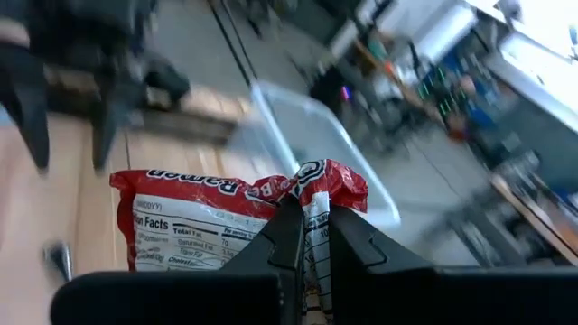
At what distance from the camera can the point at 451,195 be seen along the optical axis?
13.852ft

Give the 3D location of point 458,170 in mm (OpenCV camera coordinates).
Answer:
(2791, 176, 4771)

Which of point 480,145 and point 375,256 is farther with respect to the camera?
point 480,145

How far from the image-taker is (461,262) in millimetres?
2901

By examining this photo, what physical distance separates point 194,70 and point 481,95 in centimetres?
438.3

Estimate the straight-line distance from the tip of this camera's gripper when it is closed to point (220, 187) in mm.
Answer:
37

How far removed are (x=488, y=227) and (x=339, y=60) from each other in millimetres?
2406

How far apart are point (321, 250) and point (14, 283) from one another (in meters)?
0.295

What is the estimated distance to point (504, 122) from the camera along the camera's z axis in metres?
4.396

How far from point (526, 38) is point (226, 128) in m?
5.386

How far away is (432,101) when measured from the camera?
3.251m

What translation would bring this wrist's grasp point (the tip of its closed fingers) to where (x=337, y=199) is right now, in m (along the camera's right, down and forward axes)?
(0.005, -0.005, -0.014)

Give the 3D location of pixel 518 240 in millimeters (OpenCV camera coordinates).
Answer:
(1976, 695, 2479)

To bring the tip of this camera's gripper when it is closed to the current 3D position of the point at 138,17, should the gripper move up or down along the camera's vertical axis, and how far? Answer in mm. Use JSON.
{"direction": "up", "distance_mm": 124}

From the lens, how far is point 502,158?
14.441 ft

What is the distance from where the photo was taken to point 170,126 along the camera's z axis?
0.474 m

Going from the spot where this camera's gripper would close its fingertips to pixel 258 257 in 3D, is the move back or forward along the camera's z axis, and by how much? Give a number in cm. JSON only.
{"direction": "back", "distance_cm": 4.7}

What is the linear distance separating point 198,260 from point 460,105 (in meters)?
4.125

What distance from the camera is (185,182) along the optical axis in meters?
0.111

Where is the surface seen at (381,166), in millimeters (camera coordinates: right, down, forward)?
(1097, 83, 3435)

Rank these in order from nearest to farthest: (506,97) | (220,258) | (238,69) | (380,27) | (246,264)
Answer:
(246,264), (220,258), (238,69), (380,27), (506,97)

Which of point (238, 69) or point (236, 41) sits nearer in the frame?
point (238, 69)

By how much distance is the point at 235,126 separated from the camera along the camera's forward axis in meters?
0.583

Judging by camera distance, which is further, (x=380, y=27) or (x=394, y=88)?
(x=380, y=27)

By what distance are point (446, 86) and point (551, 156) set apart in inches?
81.23

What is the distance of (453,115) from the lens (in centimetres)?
348.2

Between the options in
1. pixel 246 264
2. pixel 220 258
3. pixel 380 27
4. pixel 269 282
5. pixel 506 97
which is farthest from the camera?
pixel 506 97
